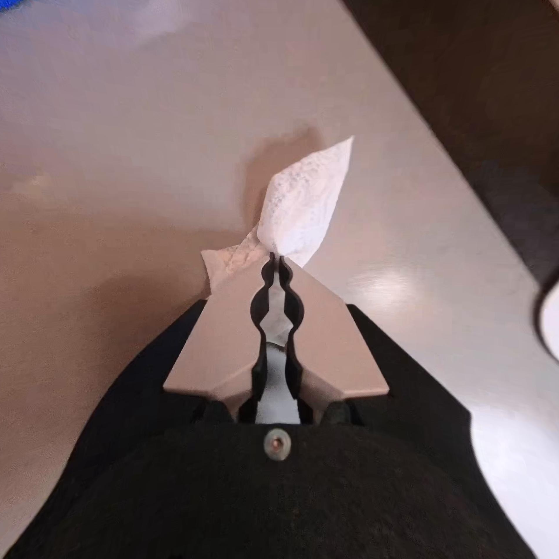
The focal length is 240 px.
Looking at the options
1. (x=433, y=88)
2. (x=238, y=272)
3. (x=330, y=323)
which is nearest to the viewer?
(x=330, y=323)

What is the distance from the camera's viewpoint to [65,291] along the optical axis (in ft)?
0.492

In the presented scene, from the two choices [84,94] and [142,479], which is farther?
[84,94]

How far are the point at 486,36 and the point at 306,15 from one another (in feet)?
0.431

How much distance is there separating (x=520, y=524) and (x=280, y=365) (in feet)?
0.571

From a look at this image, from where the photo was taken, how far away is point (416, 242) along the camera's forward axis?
0.519ft

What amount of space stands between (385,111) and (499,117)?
0.266 ft

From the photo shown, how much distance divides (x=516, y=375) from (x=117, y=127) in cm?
31.0

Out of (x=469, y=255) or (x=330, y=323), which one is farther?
(x=469, y=255)

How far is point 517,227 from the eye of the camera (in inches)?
6.32

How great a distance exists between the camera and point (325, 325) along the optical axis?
0.277 ft

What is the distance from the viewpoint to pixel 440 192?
0.530ft

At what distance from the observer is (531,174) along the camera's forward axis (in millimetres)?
164

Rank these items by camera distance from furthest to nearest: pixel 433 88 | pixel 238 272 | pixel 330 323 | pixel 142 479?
pixel 433 88, pixel 238 272, pixel 330 323, pixel 142 479

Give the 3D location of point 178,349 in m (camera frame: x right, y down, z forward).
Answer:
(-0.032, 0.023, 0.075)

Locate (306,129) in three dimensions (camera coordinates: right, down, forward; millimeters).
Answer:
(18, -104, 163)

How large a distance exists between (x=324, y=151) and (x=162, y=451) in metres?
0.152

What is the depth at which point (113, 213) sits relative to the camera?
0.155 m

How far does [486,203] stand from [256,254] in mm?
160

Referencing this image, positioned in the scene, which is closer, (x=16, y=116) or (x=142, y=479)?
(x=142, y=479)

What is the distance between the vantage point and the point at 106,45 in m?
0.165

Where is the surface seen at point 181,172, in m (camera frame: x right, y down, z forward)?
(-0.066, -0.072, 0.159)

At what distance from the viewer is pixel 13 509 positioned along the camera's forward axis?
138 millimetres
